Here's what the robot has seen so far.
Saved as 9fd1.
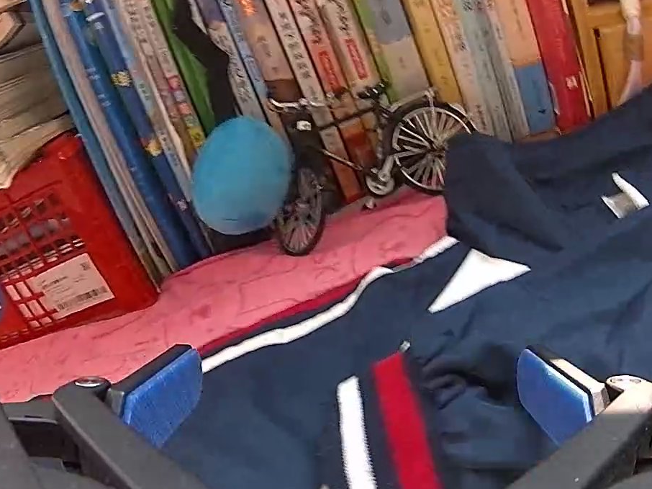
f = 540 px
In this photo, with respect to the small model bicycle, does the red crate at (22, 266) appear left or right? Left.
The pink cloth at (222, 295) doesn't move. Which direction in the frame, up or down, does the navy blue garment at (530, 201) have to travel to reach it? Down.
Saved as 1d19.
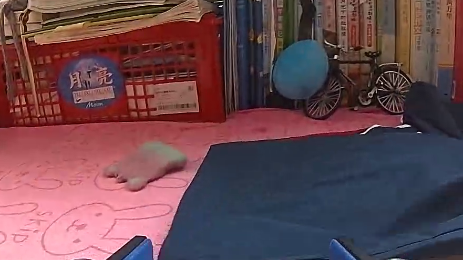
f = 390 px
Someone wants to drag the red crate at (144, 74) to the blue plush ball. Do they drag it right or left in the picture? Right.
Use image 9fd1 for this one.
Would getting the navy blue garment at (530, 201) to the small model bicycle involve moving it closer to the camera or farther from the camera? Farther.
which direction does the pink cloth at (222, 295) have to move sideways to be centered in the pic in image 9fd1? Right.
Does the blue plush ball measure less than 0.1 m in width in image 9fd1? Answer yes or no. Yes.
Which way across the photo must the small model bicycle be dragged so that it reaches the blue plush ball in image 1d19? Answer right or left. Left.
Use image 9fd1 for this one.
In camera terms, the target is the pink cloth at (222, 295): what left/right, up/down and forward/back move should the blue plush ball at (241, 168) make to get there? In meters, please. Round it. 0.02 m to the left, 0.08 m down, 0.01 m forward.
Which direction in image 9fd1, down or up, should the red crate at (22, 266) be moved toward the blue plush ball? Up.
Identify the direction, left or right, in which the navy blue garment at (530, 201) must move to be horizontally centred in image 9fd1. Left.
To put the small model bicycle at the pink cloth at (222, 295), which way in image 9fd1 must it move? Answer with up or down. Down.
